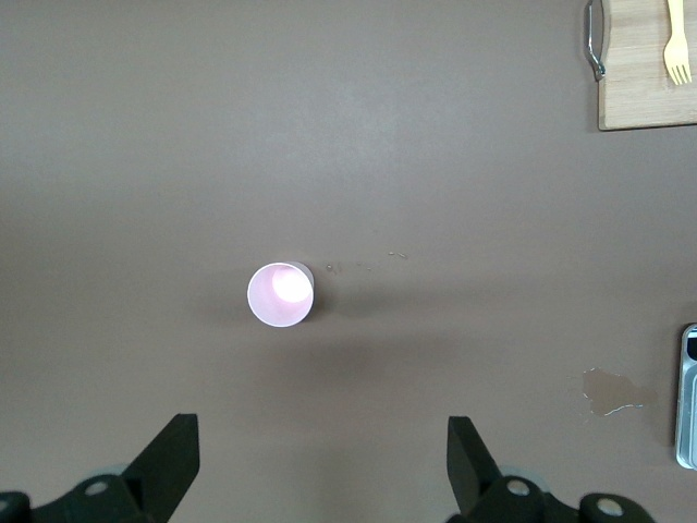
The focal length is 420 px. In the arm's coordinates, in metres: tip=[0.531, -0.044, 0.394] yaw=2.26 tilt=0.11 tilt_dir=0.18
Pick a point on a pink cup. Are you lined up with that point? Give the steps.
Pink cup: at (281, 288)
Where the gripper would land: (360, 258)
Error right in the image ≈ -0.105 m
Error up in the image ≈ -0.038 m
Image right, in the arm's axes = (cos(yaw), sin(yaw)) = (cos(2.26), sin(2.26)) = (-0.636, 0.772)
Image up, in the arm's axes = (-sin(yaw), cos(yaw)) = (-0.772, -0.636)
Move = error right × image right + error up × image up = -0.105 × (-0.636, 0.772) + (-0.038) × (-0.772, -0.636) = (0.096, -0.057) m
Target = tip + move = (0.531, -0.044) + (0.096, -0.057) = (0.627, -0.101) m
Length of the move = √(0.096² + (-0.057)²) = 0.112 m
Lined up (within 0.02 m)? 0.112 ≥ 0.02, so no
